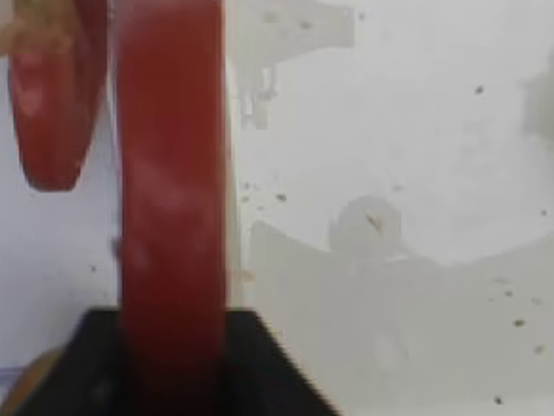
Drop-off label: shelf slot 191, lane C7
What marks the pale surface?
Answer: Small dark specks and wet-looking patches
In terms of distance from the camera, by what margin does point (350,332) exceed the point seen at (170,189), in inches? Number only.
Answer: 6.9
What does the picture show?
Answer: A blurry close-up of a long red bar with a dark base over a pale, wet-looking surface scattered with small specks, with another red piece at the upper left.
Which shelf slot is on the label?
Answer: The label gives shelf slot 191.
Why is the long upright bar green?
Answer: It isn't green; it's red.
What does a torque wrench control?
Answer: How tightly a fastener is turned
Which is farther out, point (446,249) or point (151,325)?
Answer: point (446,249)
